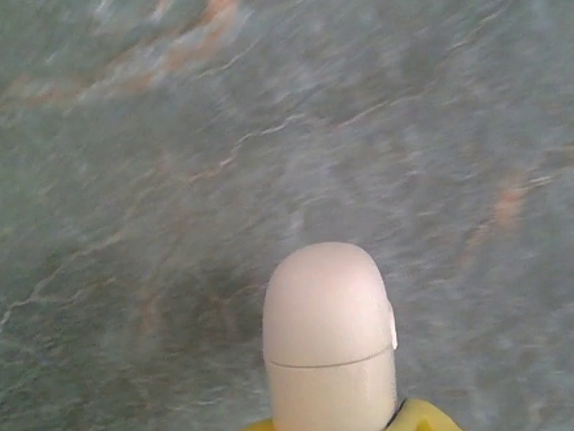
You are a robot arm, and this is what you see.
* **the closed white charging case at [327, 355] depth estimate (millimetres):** 72
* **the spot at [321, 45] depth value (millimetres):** 156
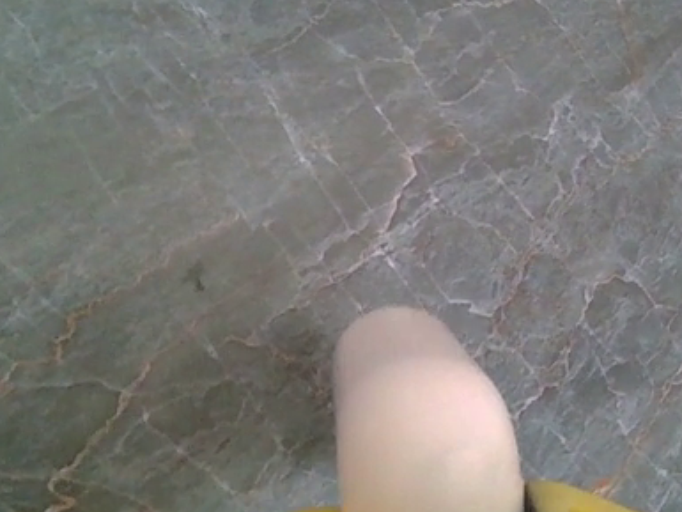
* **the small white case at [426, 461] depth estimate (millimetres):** 73
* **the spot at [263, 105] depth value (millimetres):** 145
